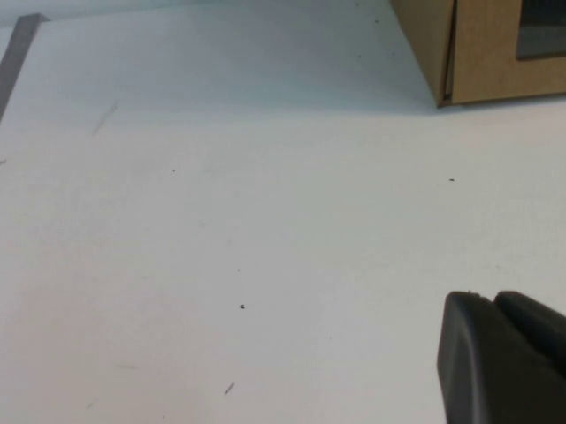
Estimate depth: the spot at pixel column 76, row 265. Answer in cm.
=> approximately 33.3 cm
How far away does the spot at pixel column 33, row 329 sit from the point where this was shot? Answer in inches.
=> approximately 11.7 in
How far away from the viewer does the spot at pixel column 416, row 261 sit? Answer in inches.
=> approximately 12.0 in
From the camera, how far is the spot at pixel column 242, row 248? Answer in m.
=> approximately 0.329 m
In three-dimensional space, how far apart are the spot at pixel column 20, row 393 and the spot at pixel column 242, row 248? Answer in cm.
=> approximately 14.0 cm
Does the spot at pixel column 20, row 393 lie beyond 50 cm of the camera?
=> no
